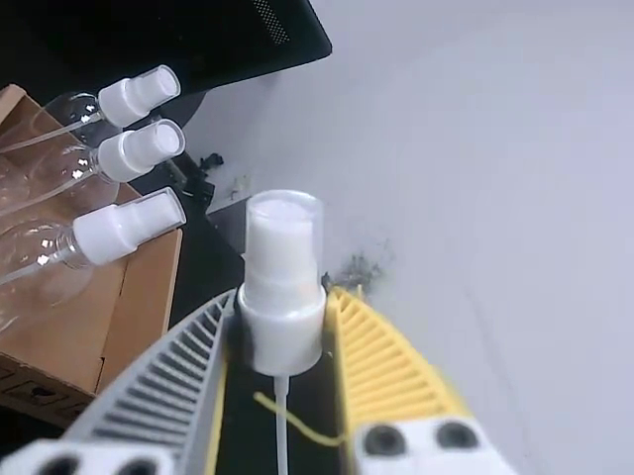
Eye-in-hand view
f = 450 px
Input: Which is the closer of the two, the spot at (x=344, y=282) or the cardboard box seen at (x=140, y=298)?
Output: the cardboard box seen at (x=140, y=298)
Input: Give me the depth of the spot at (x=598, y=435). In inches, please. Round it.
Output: 25 inches
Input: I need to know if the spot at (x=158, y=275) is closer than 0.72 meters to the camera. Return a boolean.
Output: true
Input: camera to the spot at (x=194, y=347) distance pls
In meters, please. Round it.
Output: 0.10 meters
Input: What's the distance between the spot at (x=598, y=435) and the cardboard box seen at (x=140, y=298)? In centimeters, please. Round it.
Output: 65 centimeters
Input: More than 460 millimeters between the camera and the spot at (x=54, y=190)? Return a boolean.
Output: false
